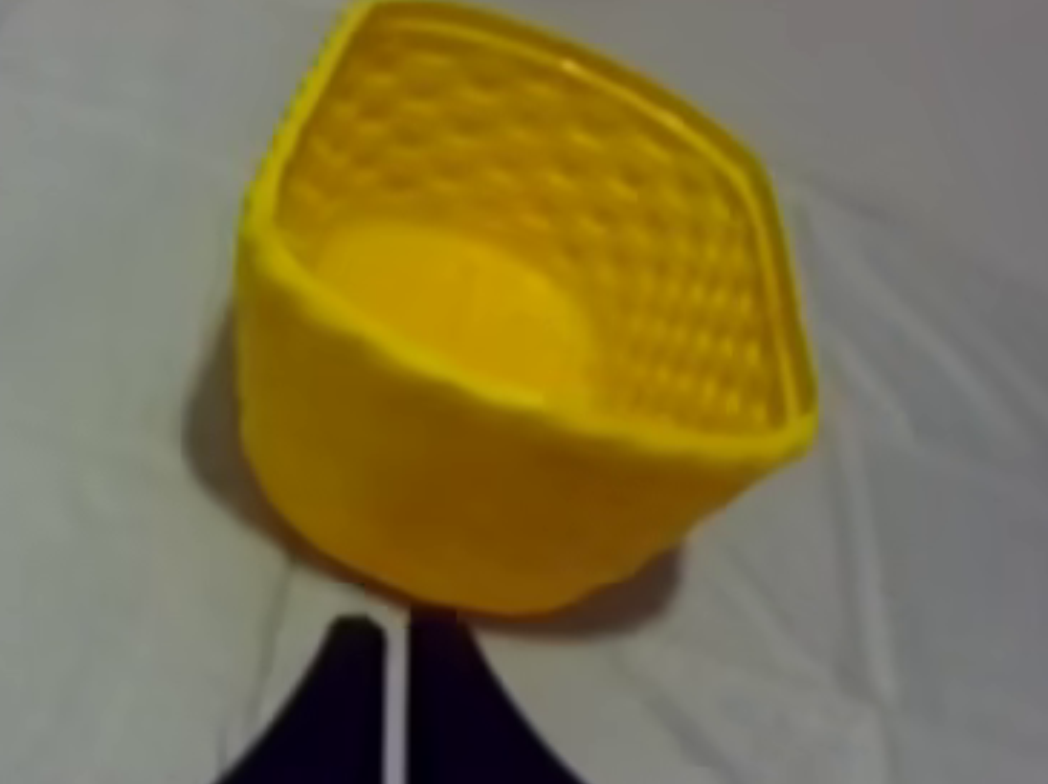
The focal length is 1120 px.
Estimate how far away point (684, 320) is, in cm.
43.3
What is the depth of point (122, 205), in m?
0.436
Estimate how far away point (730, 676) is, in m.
0.379
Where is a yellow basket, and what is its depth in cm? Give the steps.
Pixel: (414, 426)
Edge pixels: (249, 198), (780, 464)
Span in the image = sqrt((780 - 249)**2 + (464 - 198)**2) = 594 px
True span ~ 16.3 cm
Distance = focal length * true span / span in the image = 1120 * 16.3 / 594 = 30.7 cm
